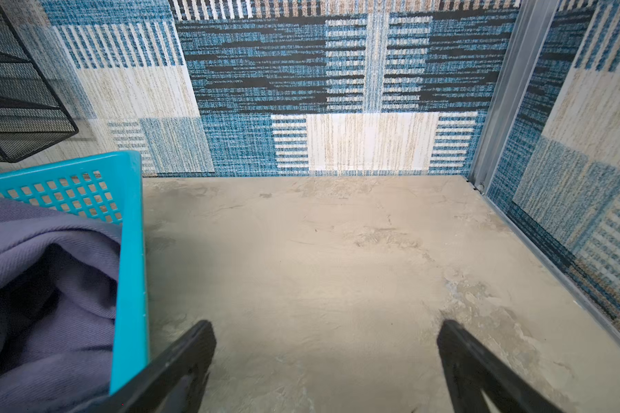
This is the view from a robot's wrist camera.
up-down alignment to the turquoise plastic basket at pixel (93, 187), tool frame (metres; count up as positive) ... -0.033
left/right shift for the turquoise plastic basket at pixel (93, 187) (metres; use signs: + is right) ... -0.319
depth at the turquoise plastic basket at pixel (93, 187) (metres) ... 0.314
